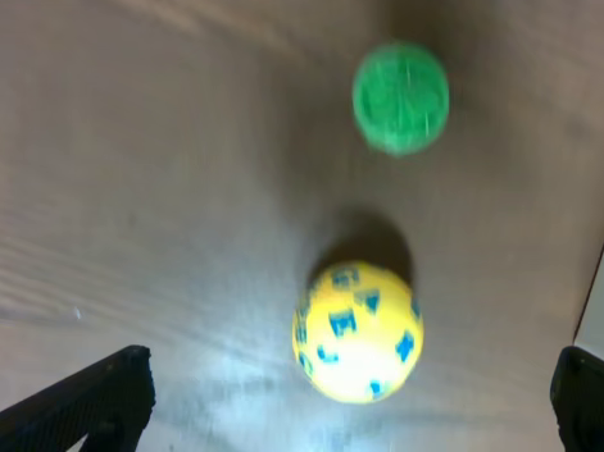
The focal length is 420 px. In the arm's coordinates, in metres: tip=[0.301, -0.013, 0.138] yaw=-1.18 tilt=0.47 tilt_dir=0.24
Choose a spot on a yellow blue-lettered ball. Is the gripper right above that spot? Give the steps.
Yellow blue-lettered ball: at (357, 322)
Where the gripper would land: (328, 296)
Error right in the picture ≈ 0.012 m
Error up in the picture ≈ -0.009 m
Picture right, in the arm's axes = (cos(yaw), sin(yaw)) = (cos(-1.18), sin(-1.18)) = (0.381, -0.925)
Picture up, in the arm's axes = (-sin(yaw), cos(yaw)) = (0.925, 0.381)
Move = error right × picture right + error up × picture up = 0.012 × (0.381, -0.925) + (-0.009) × (0.925, 0.381) = (-0.004, -0.015) m
New position = tip + move = (0.301, -0.013) + (-0.004, -0.015) = (0.297, -0.028) m
Distance to move = √((-0.004)² + (-0.015)²) = 0.016 m
Lined up (within 0.02 m)? 0.016 < 0.02, so yes
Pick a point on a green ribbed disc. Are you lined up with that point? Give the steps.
Green ribbed disc: at (402, 86)
Where the gripper would land: (328, 296)
Error right in the picture ≈ 0.038 m
Error up in the picture ≈ 0.108 m
Picture right, in the arm's axes = (cos(yaw), sin(yaw)) = (cos(-1.18), sin(-1.18)) = (0.381, -0.925)
Picture up, in the arm's axes = (-sin(yaw), cos(yaw)) = (0.925, 0.381)
Move = error right × picture right + error up × picture up = 0.038 × (0.381, -0.925) + 0.108 × (0.925, 0.381) = (0.114, 0.006) m
New position = tip + move = (0.301, -0.013) + (0.114, 0.006) = (0.415, -0.007) m
Distance to move = √(0.114² + 0.006²) = 0.114 m
Lined up (within 0.02 m)? 0.114 ≥ 0.02, so no
